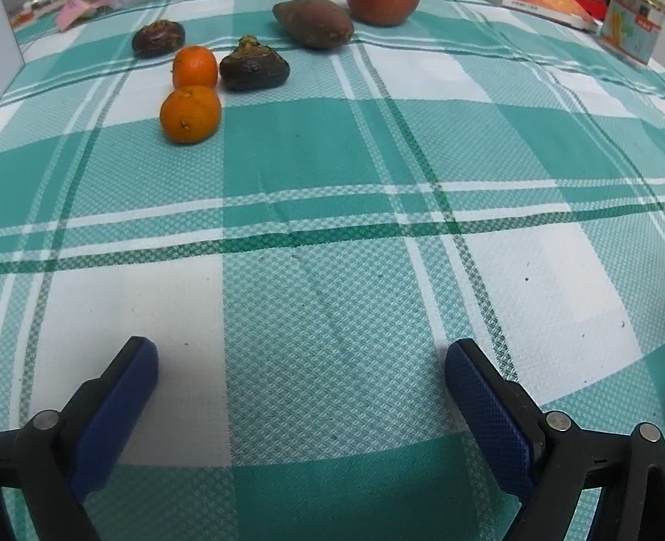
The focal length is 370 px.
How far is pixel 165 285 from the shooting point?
0.125 meters

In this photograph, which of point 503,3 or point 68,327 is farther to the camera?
point 503,3

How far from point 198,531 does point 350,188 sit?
14.0 cm

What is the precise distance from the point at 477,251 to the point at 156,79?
22.1 centimetres

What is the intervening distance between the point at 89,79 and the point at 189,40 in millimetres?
87

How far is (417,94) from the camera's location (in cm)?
20.5

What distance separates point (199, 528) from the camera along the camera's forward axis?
8.3cm

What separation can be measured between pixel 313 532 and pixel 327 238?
102 mm

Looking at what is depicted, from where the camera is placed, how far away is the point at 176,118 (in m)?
0.155

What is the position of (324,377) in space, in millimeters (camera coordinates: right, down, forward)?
(-2, 33, 112)

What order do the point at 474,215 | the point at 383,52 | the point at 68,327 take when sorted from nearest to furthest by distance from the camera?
the point at 68,327 → the point at 474,215 → the point at 383,52

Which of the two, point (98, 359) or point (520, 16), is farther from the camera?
point (520, 16)

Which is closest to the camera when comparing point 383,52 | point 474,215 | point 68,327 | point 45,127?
point 68,327

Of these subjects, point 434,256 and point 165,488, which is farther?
point 434,256

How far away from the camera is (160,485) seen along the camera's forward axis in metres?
0.089

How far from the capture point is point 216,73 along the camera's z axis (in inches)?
7.04

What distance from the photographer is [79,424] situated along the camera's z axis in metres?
0.063

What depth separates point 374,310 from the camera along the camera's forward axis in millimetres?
126

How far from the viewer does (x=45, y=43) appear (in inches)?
10.45

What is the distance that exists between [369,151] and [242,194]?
64 mm

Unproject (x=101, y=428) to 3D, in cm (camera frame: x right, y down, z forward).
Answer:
(-5.2, 3.8, 6.9)

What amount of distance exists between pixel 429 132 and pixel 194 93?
0.401 ft

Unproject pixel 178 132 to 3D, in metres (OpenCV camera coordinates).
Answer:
(-0.073, -0.066, 0.159)
